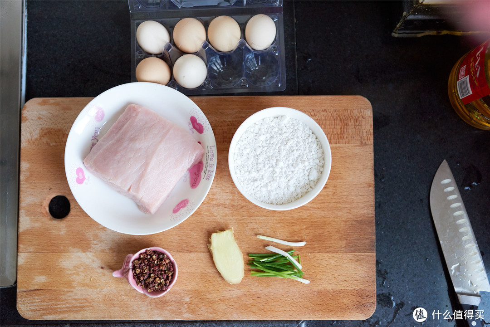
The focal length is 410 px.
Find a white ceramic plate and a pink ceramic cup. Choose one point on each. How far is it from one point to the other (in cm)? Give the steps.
White ceramic plate: pixel (107, 196), depth ~ 58.9 cm
Pink ceramic cup: pixel (129, 272), depth ~ 57.2 cm
Offset across the image ~ 11.0 cm
Depth offset = 58.9 - 57.2 = 1.7 cm
Straight-line distance = sqrt(offset across the image**2 + depth offset**2) = sqrt(11.0**2 + 1.7**2) = 11.1 cm
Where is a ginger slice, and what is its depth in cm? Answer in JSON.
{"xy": [227, 256], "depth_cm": 59.7}
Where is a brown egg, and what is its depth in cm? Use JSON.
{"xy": [153, 71], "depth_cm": 59.4}
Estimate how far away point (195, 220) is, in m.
0.61
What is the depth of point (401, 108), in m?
0.70
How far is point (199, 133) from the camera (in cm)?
58.6
